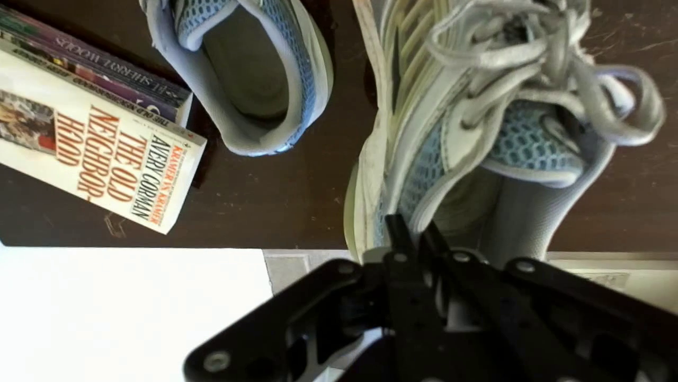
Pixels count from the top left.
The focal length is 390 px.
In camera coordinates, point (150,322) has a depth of ninety-two centimetres.
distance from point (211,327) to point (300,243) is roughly ninety-one centimetres
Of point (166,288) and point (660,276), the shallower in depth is point (166,288).
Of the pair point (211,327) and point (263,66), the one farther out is point (211,327).
